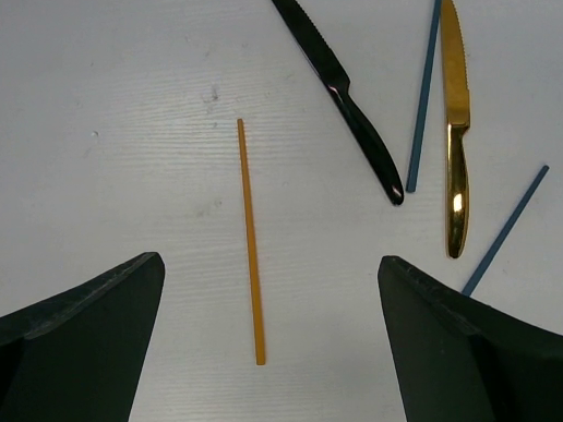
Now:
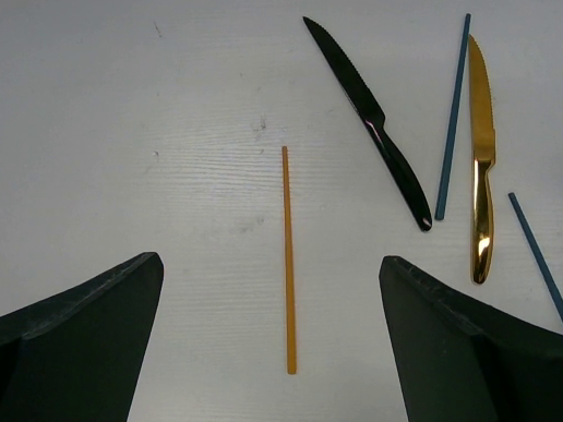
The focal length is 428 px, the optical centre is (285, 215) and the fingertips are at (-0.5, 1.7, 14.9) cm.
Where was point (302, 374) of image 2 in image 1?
[272, 364]
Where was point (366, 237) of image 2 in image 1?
[334, 215]
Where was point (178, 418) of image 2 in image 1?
[143, 418]
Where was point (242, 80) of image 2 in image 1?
[188, 44]
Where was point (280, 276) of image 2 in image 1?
[243, 262]
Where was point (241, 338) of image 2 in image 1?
[205, 331]
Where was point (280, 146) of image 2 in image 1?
[235, 119]
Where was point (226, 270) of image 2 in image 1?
[184, 260]
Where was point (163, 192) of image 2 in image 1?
[107, 177]
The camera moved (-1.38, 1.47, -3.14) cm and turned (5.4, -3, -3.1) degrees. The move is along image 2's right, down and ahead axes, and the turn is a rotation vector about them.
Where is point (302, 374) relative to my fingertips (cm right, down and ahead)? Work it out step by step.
Match in image 1: (272, 364)
Lens distortion: small
Without the rotation = (272, 364) rotated by (-5.4, 3, 3.1) degrees = (285, 410)
Disparity in y = 410 - 374 = 36 px
Pixels from centre = 410 - 215 = 195 px
Depth = (focal length * move down - pixels from centre * move ahead) / disparity = (428 * 1.47 - 195 * (-3.14)) / 36 = (629.16 - (-612.3)) / 36 = 1241.46 / 36 = 34.5 cm
Right of the camera = (x - centre x) * depth / focal length = (302 - 285) * 34.5 / 428 = 1.4 cm
Down from the camera = (y - centre y) * depth / focal length = (374 - 215) * 34.5 / 428 = 12.8 cm
From the fingertips = (right, down, depth) - fingertips = (1.4, 12.8, 34.5) - (-0.5, 1.7, 14.9) = (1.9, 11.1, 19.6) cm
Would closing now pinch that exact spot? no
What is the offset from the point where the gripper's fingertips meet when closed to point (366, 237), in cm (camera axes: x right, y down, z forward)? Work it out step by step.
Match in image 1: (334, 215)
Lens distortion: small
Without the rotation = (334, 215) rotated by (-5.4, 3, 3.1) degrees = (356, 259)
Disparity in y = 259 - 237 = 22 px
Pixels from centre = 259 - 215 = 44 px
Depth = (focal length * move down - pixels from centre * move ahead) / disparity = (428 * 1.47 - 44 * (-3.14)) / 22 = (629.16 - (-138.16)) / 22 = 767.32 / 22 = 34.9 cm
Right of the camera = (x - centre x) * depth / focal length = (366 - 285) * 34.9 / 428 = 6.6 cm
Down from the camera = (y - centre y) * depth / focal length = (237 - 215) * 34.9 / 428 = 1.8 cm
From the fingertips = (right, down, depth) - fingertips = (6.6, 1.8, 34.9) - (-0.5, 1.7, 14.9) = (7.1, 0.1, 20.0) cm
Would closing now pinch that exact spot? no
